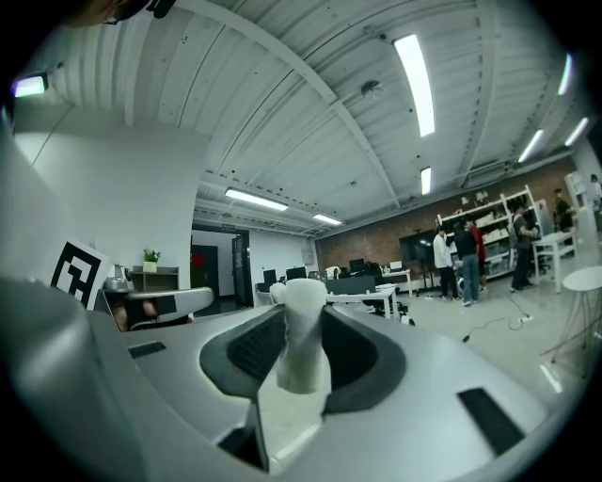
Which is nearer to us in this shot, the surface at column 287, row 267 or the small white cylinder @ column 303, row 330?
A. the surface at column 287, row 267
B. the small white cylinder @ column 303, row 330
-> B.
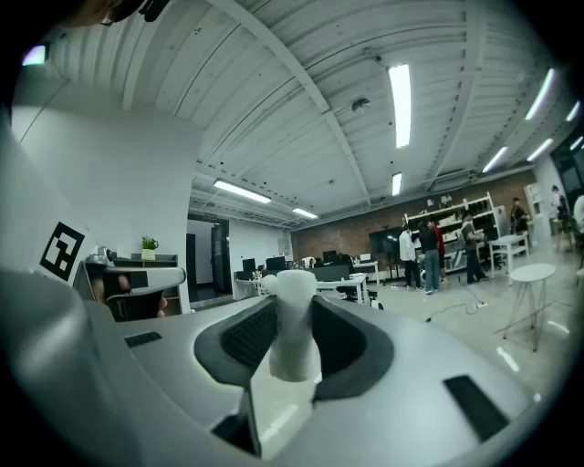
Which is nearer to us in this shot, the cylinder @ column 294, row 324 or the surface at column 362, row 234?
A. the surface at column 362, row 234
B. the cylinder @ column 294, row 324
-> B.
